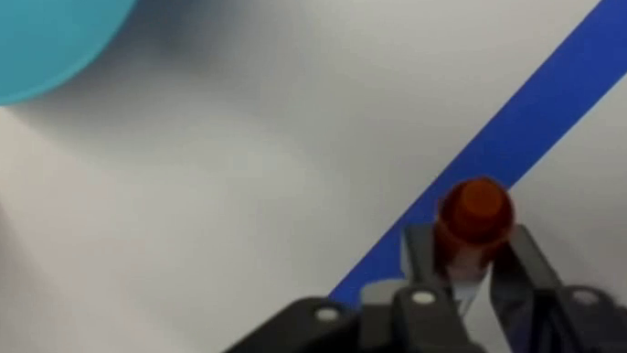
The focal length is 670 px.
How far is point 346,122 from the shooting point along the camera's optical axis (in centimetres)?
26.5

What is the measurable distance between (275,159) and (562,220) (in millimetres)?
117

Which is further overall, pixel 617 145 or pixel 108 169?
pixel 108 169

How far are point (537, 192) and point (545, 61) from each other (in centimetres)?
5.0

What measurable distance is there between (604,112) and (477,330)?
105mm

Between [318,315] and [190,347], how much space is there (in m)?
0.233

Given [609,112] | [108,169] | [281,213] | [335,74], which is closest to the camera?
[609,112]

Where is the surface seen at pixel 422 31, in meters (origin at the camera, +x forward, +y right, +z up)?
(0.244, 0.040, 0.053)

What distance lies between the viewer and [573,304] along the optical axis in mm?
123

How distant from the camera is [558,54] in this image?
9.10 inches

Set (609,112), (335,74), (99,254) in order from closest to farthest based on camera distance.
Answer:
(609,112)
(335,74)
(99,254)

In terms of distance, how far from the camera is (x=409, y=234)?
6.25 inches

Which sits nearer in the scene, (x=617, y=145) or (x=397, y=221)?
(x=617, y=145)

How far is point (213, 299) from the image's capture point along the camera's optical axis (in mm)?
319

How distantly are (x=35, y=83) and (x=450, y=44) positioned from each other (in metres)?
0.143

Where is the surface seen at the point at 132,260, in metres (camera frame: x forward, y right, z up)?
(0.326, -0.087, -0.041)

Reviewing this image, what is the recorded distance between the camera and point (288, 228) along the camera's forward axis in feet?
0.956

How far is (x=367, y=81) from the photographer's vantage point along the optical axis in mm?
257

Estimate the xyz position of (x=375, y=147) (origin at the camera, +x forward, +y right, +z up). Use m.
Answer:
(0.265, 0.025, 0.011)

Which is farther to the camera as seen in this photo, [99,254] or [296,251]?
[99,254]

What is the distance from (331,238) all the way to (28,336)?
194mm

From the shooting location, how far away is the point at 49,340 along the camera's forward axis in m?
0.367

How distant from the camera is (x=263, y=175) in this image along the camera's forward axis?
0.286 meters
